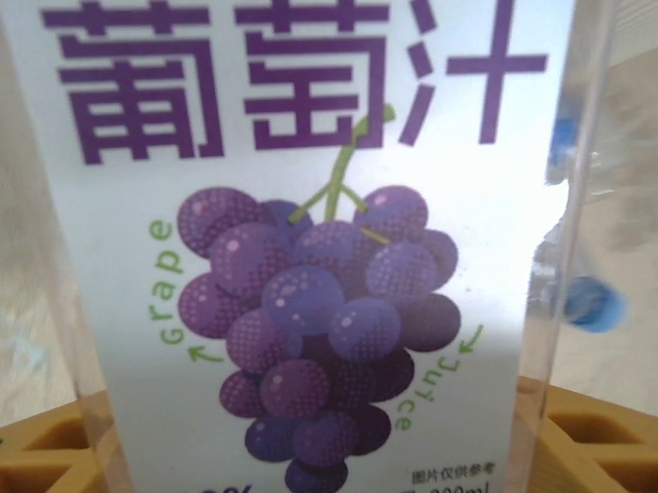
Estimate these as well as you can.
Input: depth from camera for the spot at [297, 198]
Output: The camera is 0.043m from the spot at [297, 198].
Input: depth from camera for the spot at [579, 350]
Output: The camera is 0.267m from the spot at [579, 350].
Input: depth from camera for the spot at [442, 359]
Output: The camera is 0.051m from the spot at [442, 359].
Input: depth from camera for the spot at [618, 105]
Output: The camera is 0.291m from the spot at [618, 105].
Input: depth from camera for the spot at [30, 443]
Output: The camera is 0.063m from the spot at [30, 443].
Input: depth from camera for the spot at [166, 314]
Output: The camera is 0.046m from the spot at [166, 314].
